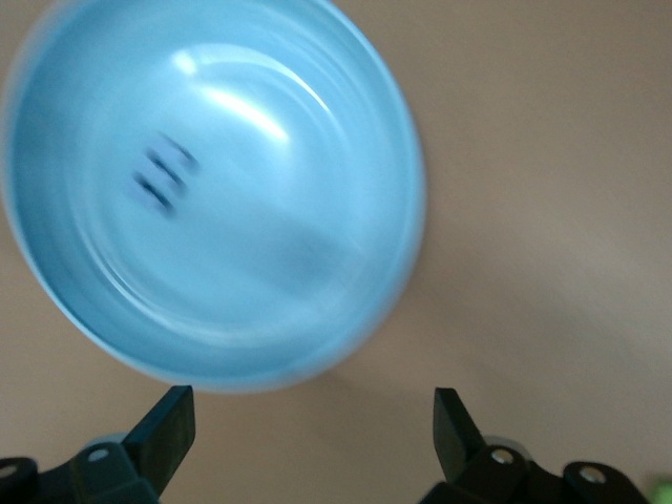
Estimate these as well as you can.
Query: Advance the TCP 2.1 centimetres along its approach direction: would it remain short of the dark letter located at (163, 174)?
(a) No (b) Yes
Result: b
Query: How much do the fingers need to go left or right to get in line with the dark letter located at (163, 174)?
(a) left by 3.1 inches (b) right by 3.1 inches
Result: a
